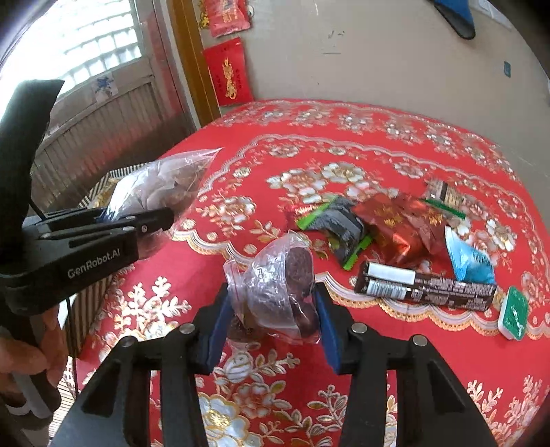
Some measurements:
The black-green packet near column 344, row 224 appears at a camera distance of 17.0 cm.
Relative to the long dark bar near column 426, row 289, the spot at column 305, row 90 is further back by 41.6 cm.
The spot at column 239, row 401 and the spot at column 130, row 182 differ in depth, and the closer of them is the spot at column 239, row 401.
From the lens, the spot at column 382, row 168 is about 26.5 cm away.
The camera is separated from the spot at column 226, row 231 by 22.6 cm.
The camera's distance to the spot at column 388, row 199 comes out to 18.7 cm.
